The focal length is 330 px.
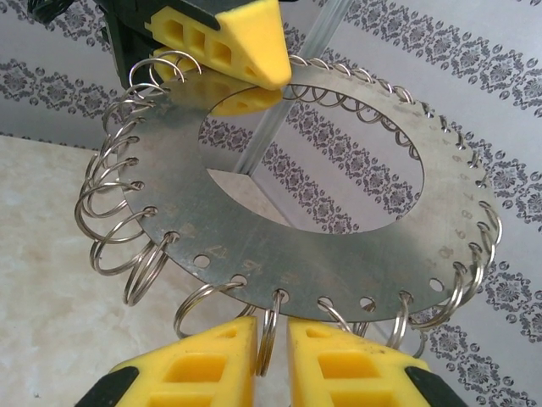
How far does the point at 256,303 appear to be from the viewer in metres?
0.083

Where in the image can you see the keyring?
(279, 254)

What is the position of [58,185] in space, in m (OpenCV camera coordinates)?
(-0.324, -0.033, 0.503)

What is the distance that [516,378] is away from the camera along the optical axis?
509 millimetres

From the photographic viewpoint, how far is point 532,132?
52.0cm

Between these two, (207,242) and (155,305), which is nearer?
(207,242)

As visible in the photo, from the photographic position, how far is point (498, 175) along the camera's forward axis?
548 millimetres

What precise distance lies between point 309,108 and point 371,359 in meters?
0.817

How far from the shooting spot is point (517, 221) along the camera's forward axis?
1.719 feet

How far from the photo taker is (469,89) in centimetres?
58.8

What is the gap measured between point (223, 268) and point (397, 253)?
51mm

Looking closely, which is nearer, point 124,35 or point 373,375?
point 373,375

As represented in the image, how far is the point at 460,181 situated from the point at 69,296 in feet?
1.316

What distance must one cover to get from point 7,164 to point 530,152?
79.7cm

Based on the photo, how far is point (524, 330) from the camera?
0.507m

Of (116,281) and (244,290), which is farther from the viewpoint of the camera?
(116,281)

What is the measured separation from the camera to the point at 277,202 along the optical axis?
0.879 m

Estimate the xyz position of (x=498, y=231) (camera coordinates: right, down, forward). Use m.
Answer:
(0.076, 0.008, 0.110)
